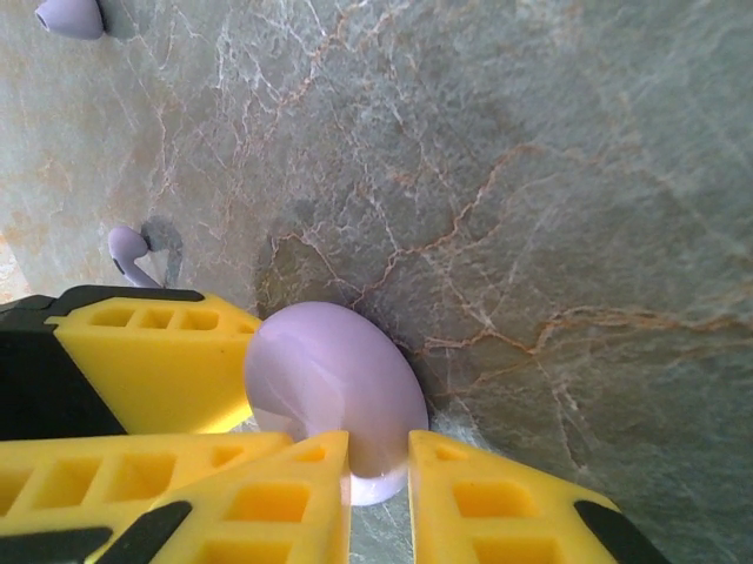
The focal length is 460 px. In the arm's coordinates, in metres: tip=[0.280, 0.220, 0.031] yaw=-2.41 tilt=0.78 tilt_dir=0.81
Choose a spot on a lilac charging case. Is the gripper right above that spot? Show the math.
Lilac charging case: pixel (335, 382)
Going straight down, the gripper lands at: (383, 450)
Gap right in the picture ≈ -0.010 m
Gap up in the picture ≈ 0.013 m
Picture right, in the arm's axes = (cos(yaw), sin(yaw)) = (cos(-2.41), sin(-2.41)) = (-0.744, -0.668)
Picture up, in the arm's axes = (-sin(yaw), cos(yaw)) = (0.668, -0.744)
Move = gap right × picture right + gap up × picture up = -0.010 × (-0.744, -0.668) + 0.013 × (0.668, -0.744) = (0.016, -0.003) m
Target = tip + move = (0.280, 0.220) + (0.016, -0.003) = (0.296, 0.217) m
Distance to move = √(0.016² + (-0.003)²) = 0.016 m
Lined up (within 0.02 m)? 0.016 < 0.02, so yes
